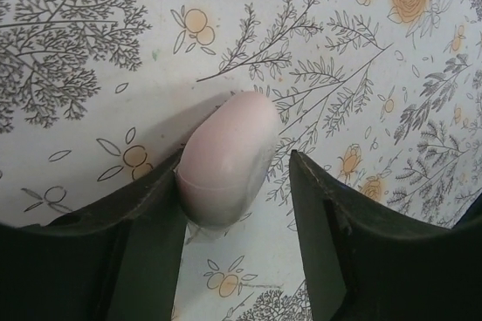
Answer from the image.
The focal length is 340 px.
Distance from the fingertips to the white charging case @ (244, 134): 1.1 inches.
